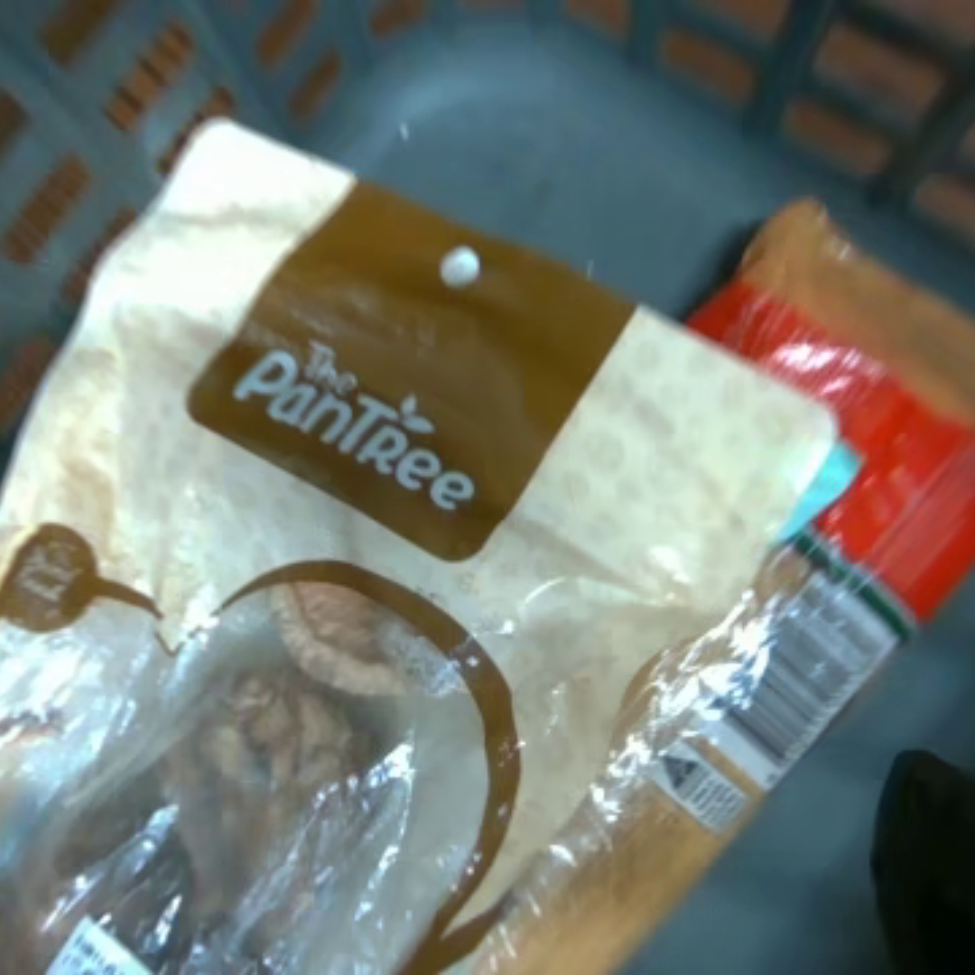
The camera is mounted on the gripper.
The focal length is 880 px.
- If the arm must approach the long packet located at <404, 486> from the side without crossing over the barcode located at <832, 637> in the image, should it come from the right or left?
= left
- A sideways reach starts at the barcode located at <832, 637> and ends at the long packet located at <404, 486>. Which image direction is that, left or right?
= left
